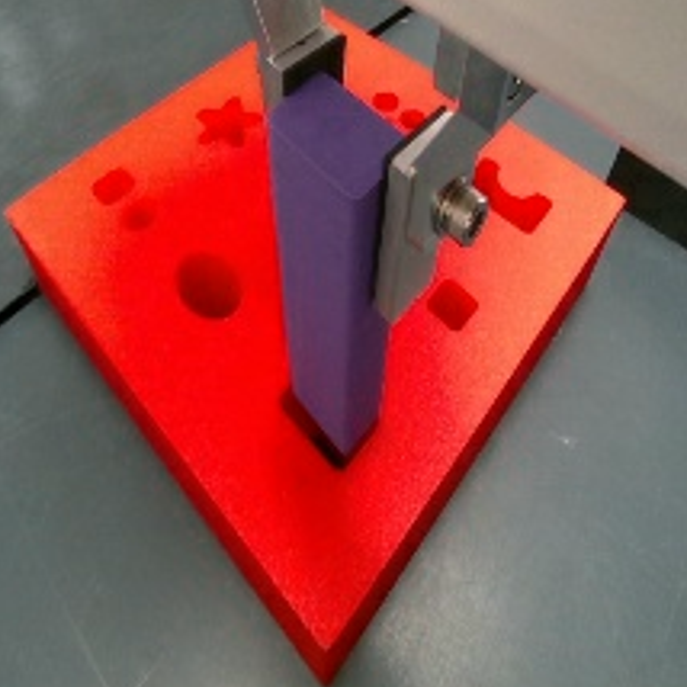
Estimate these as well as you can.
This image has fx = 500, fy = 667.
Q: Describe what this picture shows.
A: A robotic gripper is holding an upright purple block at a hole in a red board with variously shaped cutouts, on a grey surface.
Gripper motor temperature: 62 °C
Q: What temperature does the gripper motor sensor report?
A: 62 °C
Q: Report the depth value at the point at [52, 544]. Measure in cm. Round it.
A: It's roughly 22 centimeters from the lens.
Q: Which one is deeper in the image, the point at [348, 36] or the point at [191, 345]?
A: The farther one is the point at [348, 36].
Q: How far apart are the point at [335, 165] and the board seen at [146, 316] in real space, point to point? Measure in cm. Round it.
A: I get 14 centimeters.
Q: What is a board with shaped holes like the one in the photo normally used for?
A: It is normally used for fitting matching pieces into the holes.
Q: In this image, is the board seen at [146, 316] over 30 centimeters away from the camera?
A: nope
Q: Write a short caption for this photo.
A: A metal gripper holds a purple block at a hole in a red board.
